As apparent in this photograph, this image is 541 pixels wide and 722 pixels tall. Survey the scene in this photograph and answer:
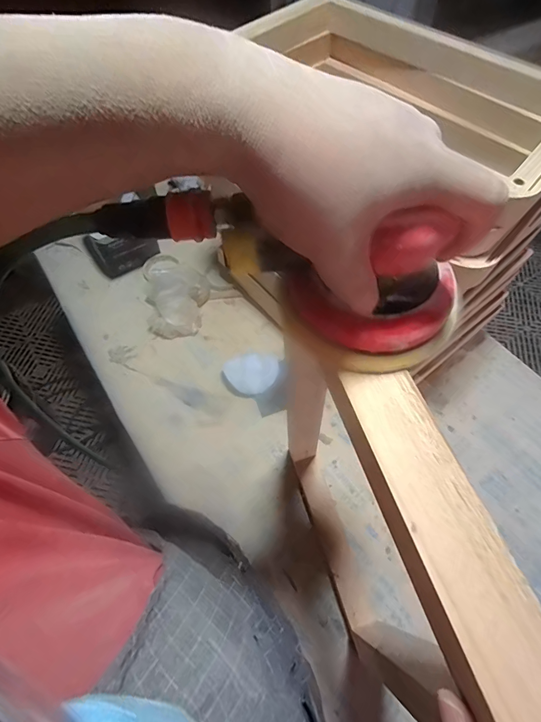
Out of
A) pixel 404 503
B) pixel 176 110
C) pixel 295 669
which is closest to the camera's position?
pixel 176 110

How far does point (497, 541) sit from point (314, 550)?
505 millimetres

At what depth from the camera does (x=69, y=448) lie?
150.6 centimetres

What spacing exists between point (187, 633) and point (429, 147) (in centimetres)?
29.0

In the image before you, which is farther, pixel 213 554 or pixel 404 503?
pixel 213 554

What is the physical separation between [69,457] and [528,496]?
1.514m

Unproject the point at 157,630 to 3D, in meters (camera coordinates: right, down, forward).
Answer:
(-0.065, 0.157, 0.221)

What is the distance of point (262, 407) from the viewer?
0.734 meters

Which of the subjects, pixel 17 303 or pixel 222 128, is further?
pixel 17 303

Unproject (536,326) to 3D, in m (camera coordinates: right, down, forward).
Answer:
(1.278, -0.167, 1.819)

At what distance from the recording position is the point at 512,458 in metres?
0.693

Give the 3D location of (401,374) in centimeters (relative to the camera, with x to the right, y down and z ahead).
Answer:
(7.7, 0.8, 22.3)

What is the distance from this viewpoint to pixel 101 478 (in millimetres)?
1461

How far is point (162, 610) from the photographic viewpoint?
0.760ft

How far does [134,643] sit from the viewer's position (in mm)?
197

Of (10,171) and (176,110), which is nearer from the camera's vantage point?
(176,110)

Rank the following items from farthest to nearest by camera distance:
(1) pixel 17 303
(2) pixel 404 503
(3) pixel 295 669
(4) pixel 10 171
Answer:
(1) pixel 17 303, (3) pixel 295 669, (2) pixel 404 503, (4) pixel 10 171

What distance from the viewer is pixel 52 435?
1547 mm

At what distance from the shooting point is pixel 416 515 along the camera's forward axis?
7.28 inches

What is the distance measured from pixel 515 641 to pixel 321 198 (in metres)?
0.196

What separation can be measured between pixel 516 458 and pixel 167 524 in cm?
62.0

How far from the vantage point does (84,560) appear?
216 millimetres

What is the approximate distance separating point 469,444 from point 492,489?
0.083 metres
